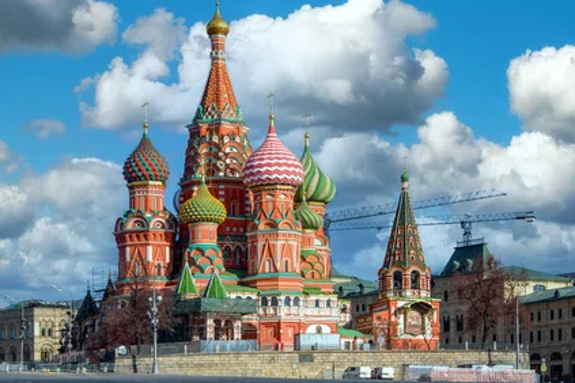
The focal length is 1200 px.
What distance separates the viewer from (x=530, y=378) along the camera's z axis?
74.4 meters

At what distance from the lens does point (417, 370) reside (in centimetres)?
7951

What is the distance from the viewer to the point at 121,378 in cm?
6470

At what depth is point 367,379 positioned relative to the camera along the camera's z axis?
2853 inches

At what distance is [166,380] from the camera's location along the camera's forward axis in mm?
56712

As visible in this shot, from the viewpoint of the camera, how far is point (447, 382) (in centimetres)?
6447

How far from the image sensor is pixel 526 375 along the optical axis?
7401 cm

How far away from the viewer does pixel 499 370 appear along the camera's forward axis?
7321cm

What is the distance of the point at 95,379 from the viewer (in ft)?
198
